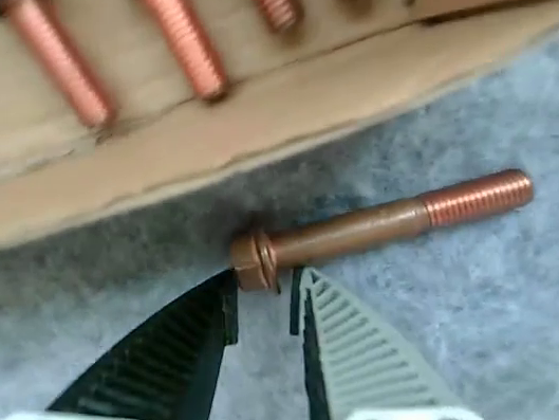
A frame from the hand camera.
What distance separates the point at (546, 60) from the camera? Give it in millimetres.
100 millimetres

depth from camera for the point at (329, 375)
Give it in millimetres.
86 millimetres

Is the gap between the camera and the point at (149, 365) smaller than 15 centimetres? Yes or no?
yes

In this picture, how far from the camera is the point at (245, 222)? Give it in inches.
4.7 inches

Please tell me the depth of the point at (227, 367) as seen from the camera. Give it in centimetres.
13.3 centimetres

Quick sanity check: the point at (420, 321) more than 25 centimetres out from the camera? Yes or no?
no

